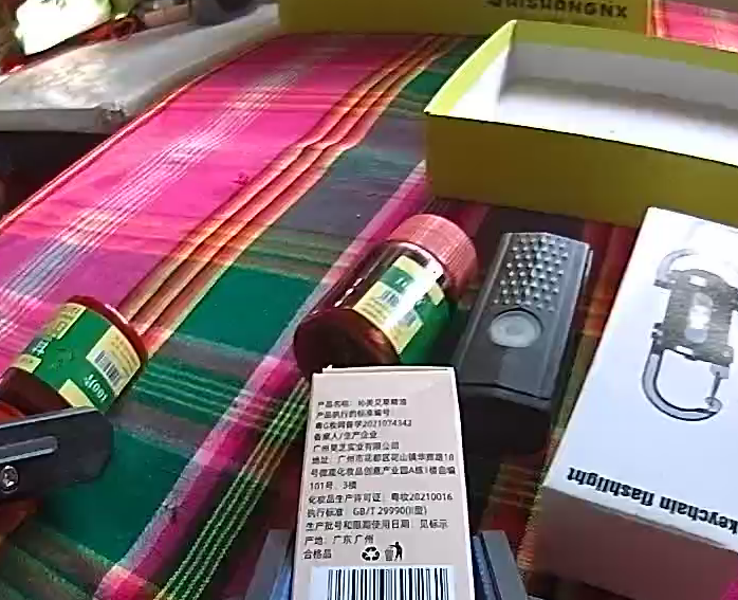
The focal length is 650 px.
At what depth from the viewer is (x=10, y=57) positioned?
614 millimetres

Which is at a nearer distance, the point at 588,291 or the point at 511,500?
the point at 511,500

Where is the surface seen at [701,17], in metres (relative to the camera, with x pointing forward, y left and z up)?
(0.473, -0.279, 0.252)

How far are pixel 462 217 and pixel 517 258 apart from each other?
65 millimetres

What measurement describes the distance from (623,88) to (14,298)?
1.032 ft

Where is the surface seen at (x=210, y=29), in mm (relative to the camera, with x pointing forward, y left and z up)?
(545, 142, 247)

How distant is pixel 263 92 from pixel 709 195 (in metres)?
0.26

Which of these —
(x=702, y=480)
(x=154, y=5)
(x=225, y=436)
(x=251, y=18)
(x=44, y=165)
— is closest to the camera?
(x=702, y=480)

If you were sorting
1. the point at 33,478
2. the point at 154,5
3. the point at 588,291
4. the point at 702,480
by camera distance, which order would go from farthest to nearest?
the point at 154,5 > the point at 588,291 > the point at 33,478 > the point at 702,480

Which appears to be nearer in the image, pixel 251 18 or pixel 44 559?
pixel 44 559

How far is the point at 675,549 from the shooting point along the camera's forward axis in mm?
101

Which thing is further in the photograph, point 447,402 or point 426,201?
point 426,201

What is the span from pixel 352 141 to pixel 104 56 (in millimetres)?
368

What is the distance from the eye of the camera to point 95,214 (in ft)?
0.92

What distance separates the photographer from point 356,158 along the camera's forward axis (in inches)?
11.25

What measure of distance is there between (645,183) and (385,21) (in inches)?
11.80

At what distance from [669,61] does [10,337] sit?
33.6cm

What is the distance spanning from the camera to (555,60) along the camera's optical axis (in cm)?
33.4

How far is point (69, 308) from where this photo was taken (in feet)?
0.55

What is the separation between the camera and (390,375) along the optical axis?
136 mm

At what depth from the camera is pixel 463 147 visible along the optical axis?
0.761 feet

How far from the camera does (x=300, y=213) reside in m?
0.25

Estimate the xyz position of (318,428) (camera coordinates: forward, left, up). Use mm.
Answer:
(127, 10, -25)
